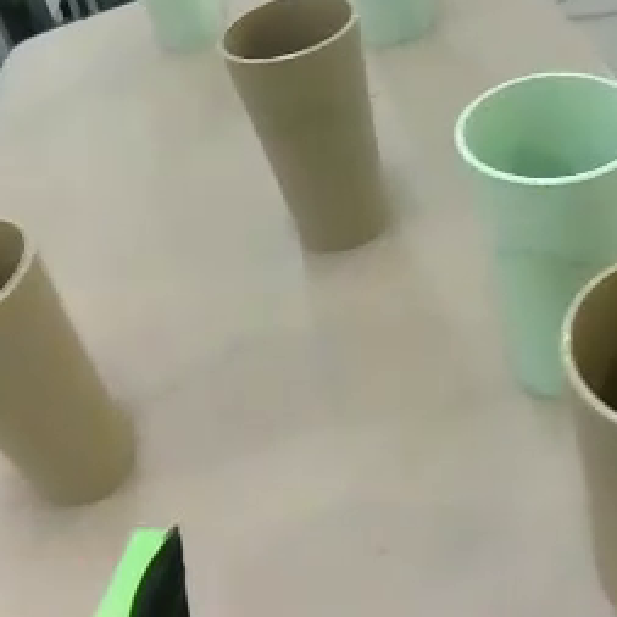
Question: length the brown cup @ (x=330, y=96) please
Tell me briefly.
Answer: The longest visible dimension of the brown cup @ (x=330, y=96) is 17.1 centimetres.

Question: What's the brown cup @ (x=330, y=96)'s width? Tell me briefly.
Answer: The brown cup @ (x=330, y=96) is roughly 7.3 centimetres across.

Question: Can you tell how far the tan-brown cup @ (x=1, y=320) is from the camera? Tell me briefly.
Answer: Measured from the camera, the tan-brown cup @ (x=1, y=320) is 38.1 centimetres away.

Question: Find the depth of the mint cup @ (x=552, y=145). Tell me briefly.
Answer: From where the picture was taken, the mint cup @ (x=552, y=145) is about 42.5 centimetres away.

